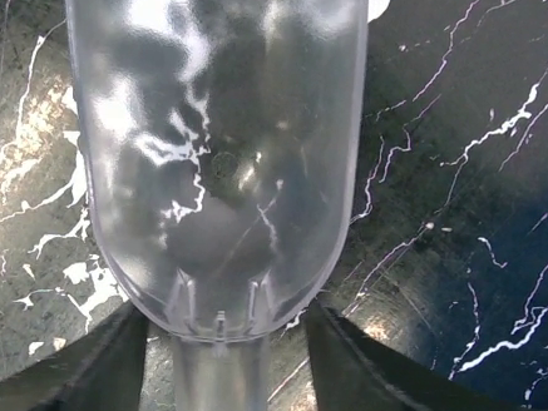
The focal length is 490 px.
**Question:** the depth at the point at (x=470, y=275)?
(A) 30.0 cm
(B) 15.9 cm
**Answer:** (B) 15.9 cm

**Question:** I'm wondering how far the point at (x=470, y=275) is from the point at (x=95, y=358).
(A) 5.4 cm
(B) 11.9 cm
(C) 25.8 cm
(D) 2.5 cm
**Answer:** (B) 11.9 cm

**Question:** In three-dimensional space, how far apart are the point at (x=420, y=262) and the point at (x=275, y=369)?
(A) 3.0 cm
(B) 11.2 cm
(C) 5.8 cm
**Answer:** (C) 5.8 cm

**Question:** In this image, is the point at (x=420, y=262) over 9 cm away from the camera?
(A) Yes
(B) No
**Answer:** (A) Yes

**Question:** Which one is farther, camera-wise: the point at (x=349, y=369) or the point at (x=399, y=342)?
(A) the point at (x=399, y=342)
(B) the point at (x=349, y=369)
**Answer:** (A) the point at (x=399, y=342)

